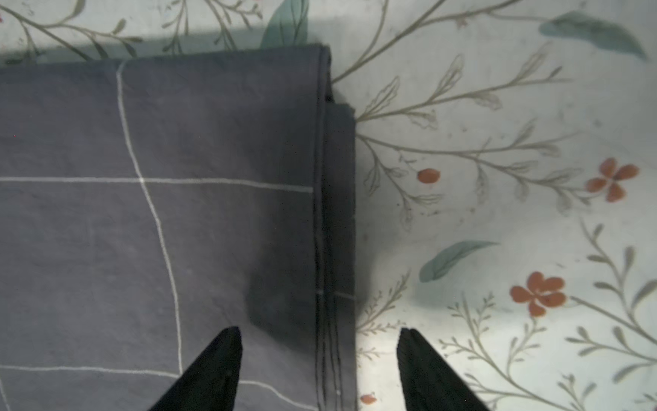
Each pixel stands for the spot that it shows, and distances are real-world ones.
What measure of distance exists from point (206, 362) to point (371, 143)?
0.09 metres

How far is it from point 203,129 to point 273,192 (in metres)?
0.03

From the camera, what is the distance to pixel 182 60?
0.08m

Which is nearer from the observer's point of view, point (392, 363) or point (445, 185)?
point (445, 185)

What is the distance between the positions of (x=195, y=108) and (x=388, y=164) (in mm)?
71

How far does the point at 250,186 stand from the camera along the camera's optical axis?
0.09 m

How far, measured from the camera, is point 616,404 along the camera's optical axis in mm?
114

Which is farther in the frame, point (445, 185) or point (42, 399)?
point (42, 399)

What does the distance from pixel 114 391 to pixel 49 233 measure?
0.07 metres

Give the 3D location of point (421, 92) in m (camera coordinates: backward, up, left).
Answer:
(-0.092, 0.038, -0.034)

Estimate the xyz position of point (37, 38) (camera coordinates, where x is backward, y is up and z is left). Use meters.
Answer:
(-0.100, 0.064, 0.119)

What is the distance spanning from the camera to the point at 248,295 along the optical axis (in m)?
0.10

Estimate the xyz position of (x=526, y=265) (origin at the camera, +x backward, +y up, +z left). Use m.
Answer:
(-0.102, -0.022, -0.079)

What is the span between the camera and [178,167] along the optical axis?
89mm

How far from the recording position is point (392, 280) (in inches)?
4.28

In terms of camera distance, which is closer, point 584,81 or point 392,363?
point 584,81

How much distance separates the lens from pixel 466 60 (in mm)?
88

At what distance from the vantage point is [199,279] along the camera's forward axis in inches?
4.02

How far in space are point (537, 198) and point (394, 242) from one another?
5.5 centimetres

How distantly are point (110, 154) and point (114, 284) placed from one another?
0.162 feet

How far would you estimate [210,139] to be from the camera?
86mm
